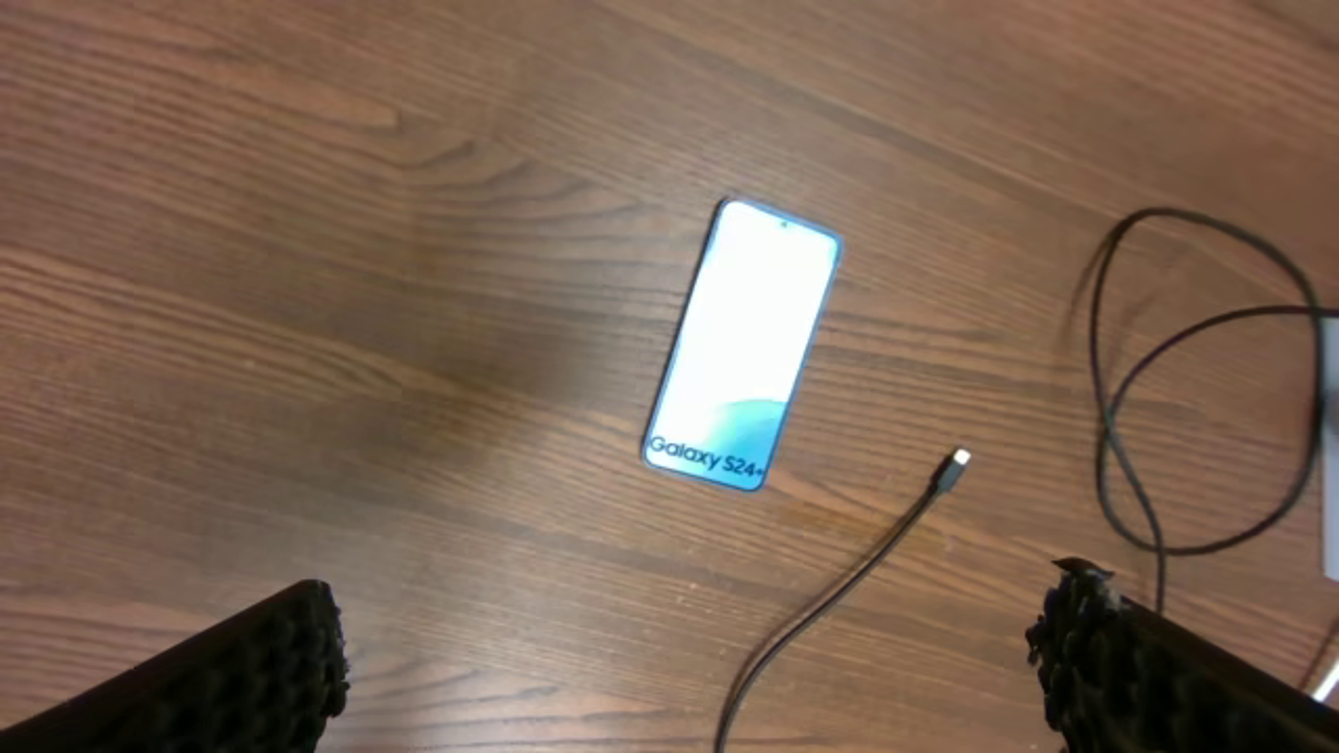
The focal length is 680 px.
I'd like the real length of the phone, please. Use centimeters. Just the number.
15.8
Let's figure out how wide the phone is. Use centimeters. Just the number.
7.4
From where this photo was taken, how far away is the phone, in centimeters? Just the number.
38.6
